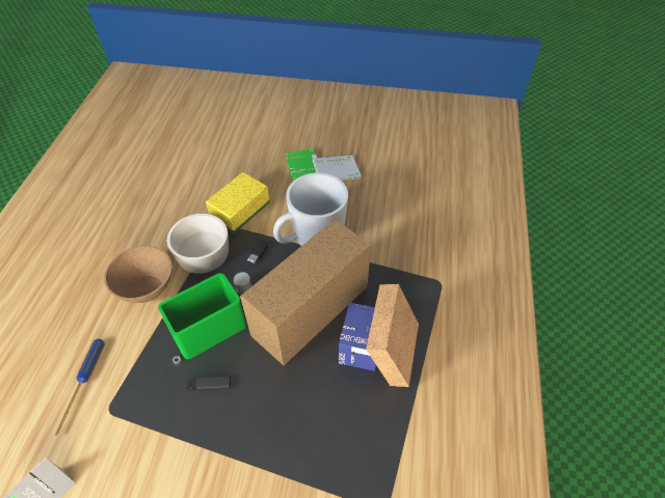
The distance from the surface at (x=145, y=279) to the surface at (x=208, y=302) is 11 cm.
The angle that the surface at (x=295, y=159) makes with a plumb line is 90°.
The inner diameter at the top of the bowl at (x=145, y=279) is 9 cm.
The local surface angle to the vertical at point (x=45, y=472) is 30°.
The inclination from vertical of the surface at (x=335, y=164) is 82°.
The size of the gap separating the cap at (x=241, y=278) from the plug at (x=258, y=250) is 3 cm.
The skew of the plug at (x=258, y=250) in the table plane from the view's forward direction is 25°.
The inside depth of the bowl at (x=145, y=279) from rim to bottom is 4 cm.
